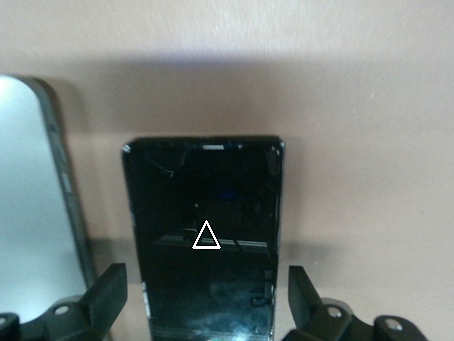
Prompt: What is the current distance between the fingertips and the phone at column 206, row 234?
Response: The fingertips are 4.6 cm from the phone at column 206, row 234.

